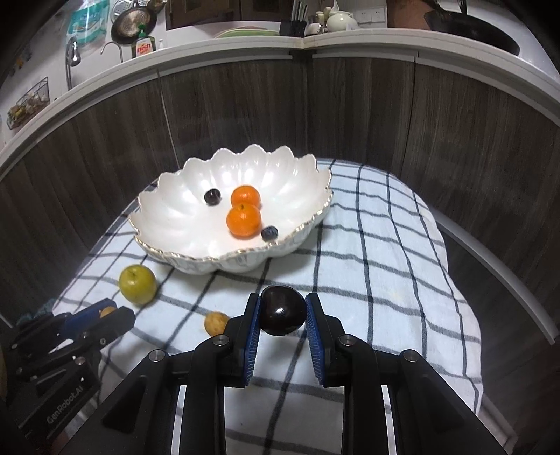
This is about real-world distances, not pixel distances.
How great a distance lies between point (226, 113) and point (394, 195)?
0.49m

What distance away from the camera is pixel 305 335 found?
18.6 cm

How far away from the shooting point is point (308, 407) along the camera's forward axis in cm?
13.5

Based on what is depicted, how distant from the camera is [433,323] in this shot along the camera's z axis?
0.547 ft

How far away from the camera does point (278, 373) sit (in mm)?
161

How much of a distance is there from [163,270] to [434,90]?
56.1 centimetres

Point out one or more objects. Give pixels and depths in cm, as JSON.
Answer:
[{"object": "glossy dark plum", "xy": [281, 309], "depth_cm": 10.4}]

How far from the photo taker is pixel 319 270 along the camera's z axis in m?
0.24

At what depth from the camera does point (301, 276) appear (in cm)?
24.0

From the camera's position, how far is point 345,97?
18.39 inches

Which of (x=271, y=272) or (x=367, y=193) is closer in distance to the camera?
(x=271, y=272)

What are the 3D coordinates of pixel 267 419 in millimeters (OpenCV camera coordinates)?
(-12, 141, 129)

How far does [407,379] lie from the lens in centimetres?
5.1

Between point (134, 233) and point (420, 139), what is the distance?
58.7cm

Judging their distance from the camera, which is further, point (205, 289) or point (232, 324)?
point (205, 289)

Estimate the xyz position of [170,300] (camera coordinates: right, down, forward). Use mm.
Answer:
(-130, 68, 221)

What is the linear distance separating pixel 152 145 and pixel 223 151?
264 millimetres

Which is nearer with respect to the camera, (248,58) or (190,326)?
(190,326)
